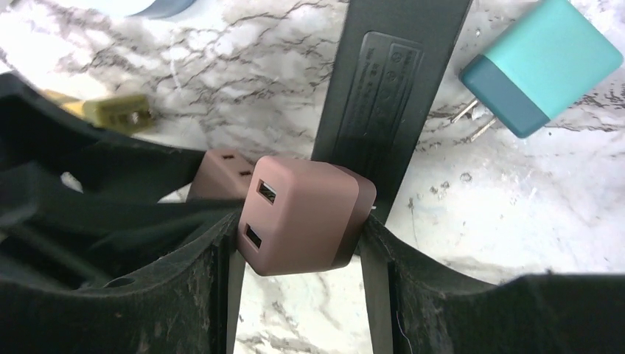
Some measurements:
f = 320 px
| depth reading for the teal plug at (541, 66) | 13cm |
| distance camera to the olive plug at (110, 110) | 21cm |
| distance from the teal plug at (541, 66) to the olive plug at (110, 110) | 24cm |
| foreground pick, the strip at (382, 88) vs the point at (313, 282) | the strip at (382, 88) |
